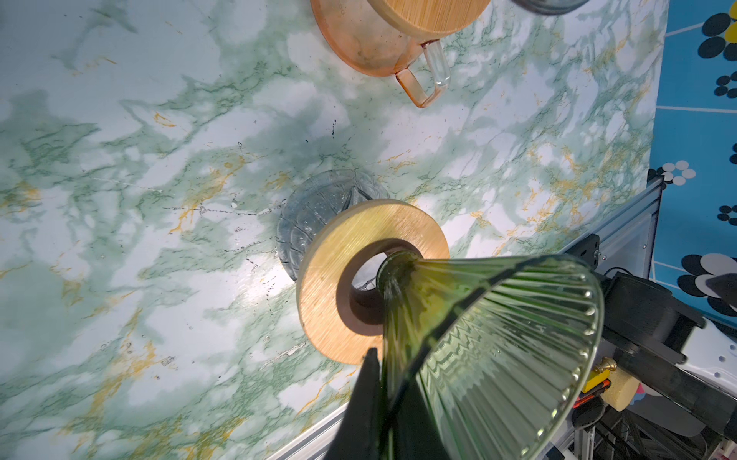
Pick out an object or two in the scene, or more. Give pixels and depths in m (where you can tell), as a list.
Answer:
- wooden collar (331, 278): 0.140 m
- dripper (498, 338)

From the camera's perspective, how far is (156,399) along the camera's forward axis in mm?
219

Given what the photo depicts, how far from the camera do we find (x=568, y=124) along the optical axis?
1.174 ft

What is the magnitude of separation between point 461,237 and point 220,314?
26.4 centimetres

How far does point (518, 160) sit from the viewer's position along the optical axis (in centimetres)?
33.3

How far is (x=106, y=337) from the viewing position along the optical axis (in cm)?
19.4

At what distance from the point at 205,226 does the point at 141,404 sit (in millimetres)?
153

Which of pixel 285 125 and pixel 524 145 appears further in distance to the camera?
pixel 524 145

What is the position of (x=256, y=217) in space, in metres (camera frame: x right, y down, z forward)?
(-0.107, 0.004, 0.217)

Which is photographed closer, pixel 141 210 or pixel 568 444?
pixel 141 210

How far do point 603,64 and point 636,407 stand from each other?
1.141 meters

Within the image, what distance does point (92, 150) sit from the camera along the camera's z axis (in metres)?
0.166

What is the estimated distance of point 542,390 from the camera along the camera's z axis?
0.111m

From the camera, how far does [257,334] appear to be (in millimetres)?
243

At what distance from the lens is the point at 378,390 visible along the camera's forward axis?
76 millimetres

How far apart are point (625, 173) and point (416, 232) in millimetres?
509

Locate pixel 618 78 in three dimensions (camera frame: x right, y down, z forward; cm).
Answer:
(34.6, -18.5, 38.1)

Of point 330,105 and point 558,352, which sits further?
point 330,105
